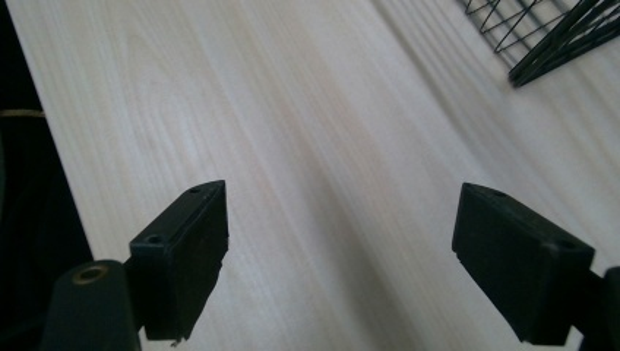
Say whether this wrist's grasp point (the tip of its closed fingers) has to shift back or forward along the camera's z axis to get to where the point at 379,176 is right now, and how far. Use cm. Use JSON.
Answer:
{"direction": "forward", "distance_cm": 5.0}

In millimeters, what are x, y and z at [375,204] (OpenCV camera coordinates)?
(33, 14, 160)

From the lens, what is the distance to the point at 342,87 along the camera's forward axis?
17.3 centimetres

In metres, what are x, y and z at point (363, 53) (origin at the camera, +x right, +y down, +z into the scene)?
(0.030, -0.068, 0.175)

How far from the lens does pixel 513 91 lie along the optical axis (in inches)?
6.32

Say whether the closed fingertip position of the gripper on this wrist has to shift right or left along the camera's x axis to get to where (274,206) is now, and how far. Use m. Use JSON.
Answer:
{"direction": "left", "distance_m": 0.027}

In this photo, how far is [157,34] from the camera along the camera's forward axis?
0.194m

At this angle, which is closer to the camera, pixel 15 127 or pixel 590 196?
pixel 590 196

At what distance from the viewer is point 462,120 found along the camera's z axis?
16.2 cm

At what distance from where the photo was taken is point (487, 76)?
0.536ft

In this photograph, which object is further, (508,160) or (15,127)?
(15,127)

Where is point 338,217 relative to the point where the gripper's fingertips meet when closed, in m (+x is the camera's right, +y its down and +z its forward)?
(0.006, 0.012, 0.049)

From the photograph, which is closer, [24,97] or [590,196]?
[590,196]

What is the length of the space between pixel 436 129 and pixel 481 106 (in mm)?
26

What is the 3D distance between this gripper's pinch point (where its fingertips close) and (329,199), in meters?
0.051

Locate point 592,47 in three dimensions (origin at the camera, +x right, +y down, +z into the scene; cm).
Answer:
(14.2, -6.4, 15.8)

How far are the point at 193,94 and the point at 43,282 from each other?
21.9 centimetres

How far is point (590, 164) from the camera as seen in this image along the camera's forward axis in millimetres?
150

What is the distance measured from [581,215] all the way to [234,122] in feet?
0.585

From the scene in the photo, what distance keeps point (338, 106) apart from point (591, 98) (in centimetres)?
12.4

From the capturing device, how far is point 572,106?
0.155m

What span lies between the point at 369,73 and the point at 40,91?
203 mm

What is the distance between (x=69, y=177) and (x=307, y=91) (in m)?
0.148

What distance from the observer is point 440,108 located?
0.538ft

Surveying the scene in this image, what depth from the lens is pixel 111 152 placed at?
0.184 m
